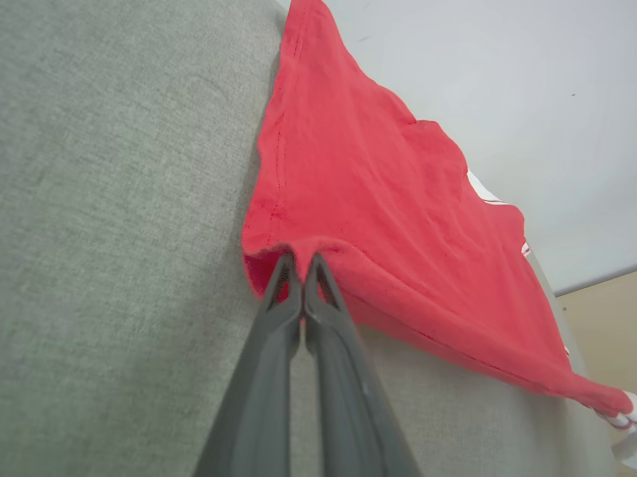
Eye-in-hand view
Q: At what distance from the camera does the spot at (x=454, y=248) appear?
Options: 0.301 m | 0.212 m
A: 0.301 m
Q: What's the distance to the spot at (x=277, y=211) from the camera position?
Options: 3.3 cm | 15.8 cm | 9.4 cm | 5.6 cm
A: 15.8 cm
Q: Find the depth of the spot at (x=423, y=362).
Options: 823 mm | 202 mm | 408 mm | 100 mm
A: 202 mm
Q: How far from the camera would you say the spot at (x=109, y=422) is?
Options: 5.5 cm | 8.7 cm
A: 8.7 cm
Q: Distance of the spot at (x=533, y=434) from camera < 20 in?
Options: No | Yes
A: Yes
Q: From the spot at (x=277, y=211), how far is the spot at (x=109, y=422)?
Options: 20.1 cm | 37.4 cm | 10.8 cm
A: 10.8 cm
